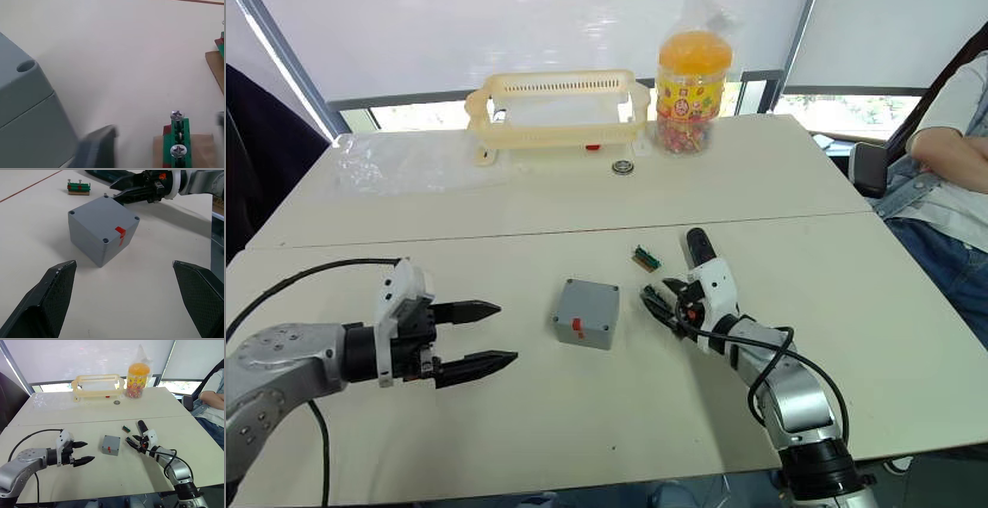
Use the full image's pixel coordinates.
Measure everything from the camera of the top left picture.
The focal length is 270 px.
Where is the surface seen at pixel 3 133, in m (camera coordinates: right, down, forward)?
(-0.043, 0.020, 0.111)

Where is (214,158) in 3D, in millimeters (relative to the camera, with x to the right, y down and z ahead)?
(46, 33, 115)

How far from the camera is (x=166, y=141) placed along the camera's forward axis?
0.118 metres

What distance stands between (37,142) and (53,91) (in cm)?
2.5

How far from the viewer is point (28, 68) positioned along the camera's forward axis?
114 mm

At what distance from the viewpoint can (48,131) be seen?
0.408 feet

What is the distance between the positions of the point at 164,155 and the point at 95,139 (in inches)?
1.37

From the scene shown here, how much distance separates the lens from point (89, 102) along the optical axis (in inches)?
6.45

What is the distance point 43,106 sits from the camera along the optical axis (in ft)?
0.384

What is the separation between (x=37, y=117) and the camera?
11.8cm

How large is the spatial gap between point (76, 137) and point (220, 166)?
0.072m

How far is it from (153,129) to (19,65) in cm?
7.1

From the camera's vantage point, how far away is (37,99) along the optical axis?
114mm

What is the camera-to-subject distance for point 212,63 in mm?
167

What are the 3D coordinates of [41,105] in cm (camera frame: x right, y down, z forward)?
(-2.9, 0.9, 11.6)

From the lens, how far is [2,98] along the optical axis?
105mm
